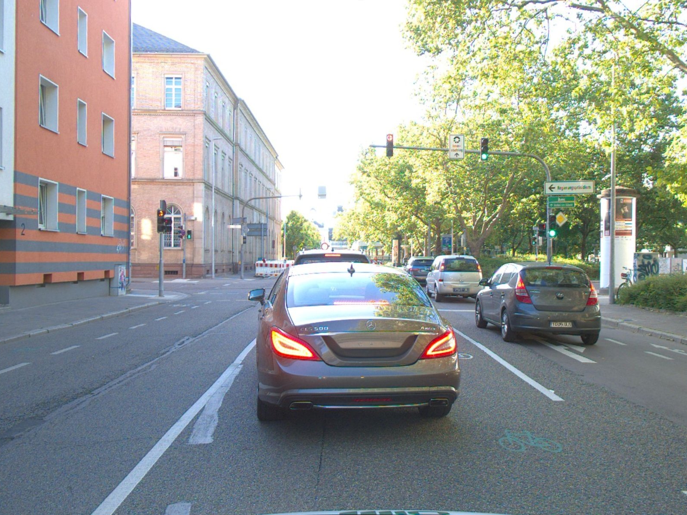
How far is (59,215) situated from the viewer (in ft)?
67.8

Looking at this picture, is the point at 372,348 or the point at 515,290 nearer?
the point at 372,348

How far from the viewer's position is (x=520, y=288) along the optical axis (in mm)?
12658

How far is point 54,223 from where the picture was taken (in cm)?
2062

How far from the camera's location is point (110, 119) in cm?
2514

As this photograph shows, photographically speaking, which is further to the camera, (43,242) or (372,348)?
(43,242)

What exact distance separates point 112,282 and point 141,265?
62.3 ft

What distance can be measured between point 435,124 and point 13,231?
34.7m

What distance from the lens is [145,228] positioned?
44322 mm

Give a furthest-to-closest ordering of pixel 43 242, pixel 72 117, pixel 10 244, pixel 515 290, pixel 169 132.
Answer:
pixel 169 132
pixel 72 117
pixel 43 242
pixel 10 244
pixel 515 290

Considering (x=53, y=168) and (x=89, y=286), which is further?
(x=89, y=286)

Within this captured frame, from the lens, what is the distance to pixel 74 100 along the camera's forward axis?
2178 cm

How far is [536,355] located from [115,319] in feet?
36.6

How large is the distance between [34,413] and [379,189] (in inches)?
2545

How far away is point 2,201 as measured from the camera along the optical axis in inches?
682

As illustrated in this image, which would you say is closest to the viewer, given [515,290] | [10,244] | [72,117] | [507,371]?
[507,371]

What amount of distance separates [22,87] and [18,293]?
201 inches

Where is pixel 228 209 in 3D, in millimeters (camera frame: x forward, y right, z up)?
(53856, -8927, 3542)

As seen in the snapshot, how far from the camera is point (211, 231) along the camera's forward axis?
47.1m

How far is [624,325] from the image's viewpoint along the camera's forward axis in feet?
55.7

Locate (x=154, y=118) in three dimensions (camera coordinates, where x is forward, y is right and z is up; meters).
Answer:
(44.30, -12.02, 8.46)

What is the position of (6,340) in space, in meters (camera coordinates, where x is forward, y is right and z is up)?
(12.76, -6.13, -1.44)

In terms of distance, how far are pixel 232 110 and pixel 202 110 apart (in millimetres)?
11599
